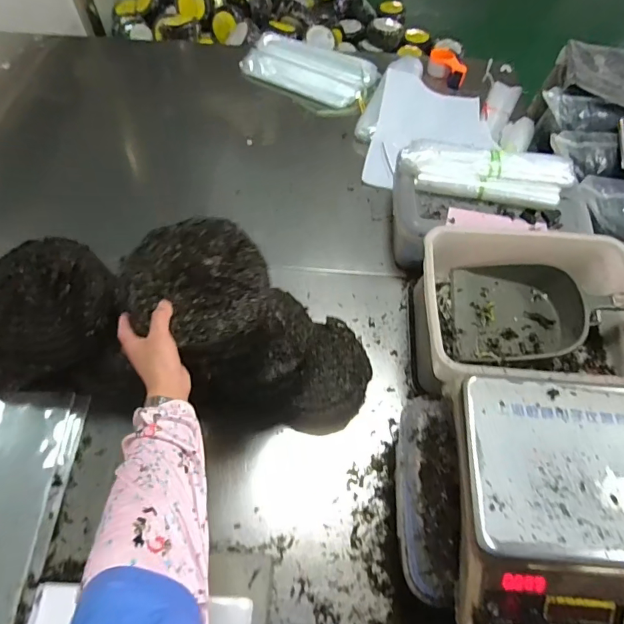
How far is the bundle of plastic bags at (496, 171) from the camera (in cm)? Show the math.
Edges: (396, 167), (574, 184)
Real size ≈ 40.8 cm
Size in pixels = sqrt((574 - 396)^2 + (184 - 167)^2) = 179 px
Focal length ≈ 440 px
Depth = focal length * real size / size in pixels = 440 * 40.8 / 179 = 100.3 cm
